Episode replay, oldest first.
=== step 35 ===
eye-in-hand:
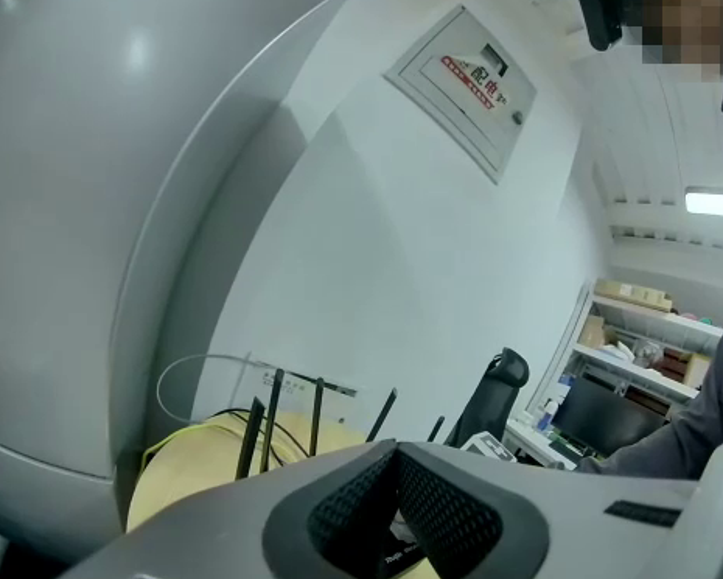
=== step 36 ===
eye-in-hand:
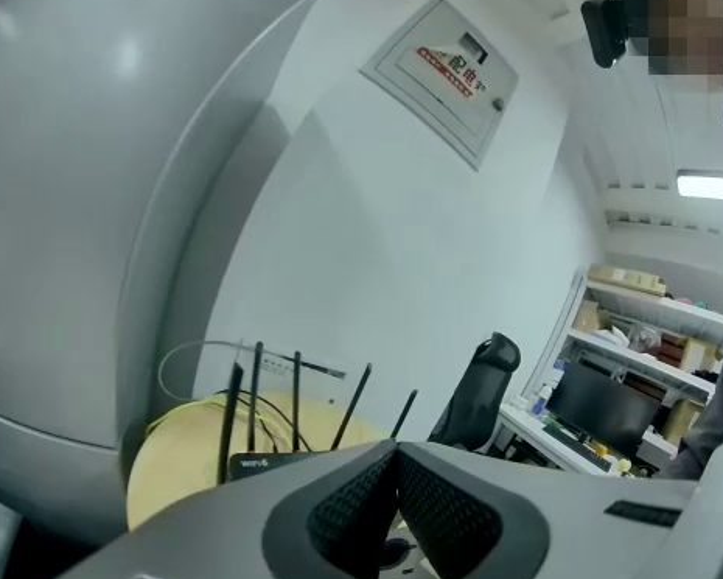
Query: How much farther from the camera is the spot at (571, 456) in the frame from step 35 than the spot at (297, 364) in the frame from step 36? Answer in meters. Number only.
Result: 0.460
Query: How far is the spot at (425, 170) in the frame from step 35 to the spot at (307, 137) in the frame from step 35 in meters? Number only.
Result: 0.384
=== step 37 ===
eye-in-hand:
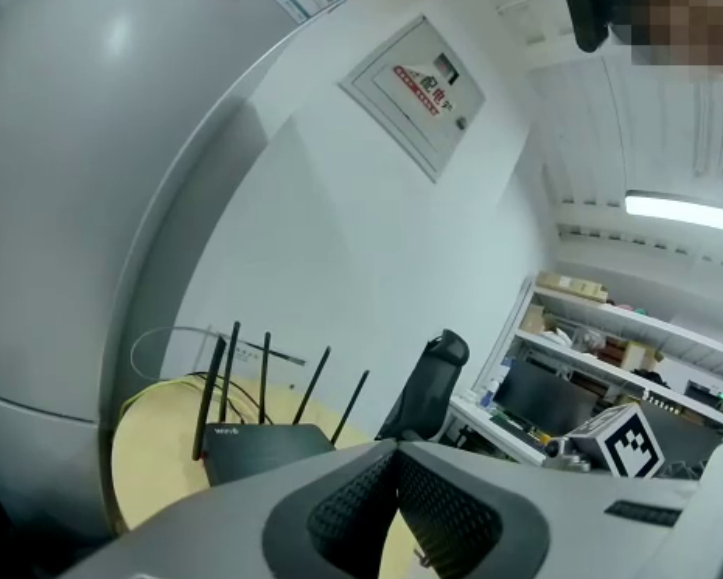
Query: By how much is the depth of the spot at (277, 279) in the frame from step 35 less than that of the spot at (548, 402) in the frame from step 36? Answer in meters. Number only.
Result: 0.607
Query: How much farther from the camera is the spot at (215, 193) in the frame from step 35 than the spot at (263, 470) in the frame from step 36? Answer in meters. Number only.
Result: 0.330
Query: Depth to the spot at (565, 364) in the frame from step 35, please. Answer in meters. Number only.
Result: 1.318
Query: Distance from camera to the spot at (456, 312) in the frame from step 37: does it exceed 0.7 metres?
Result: Yes
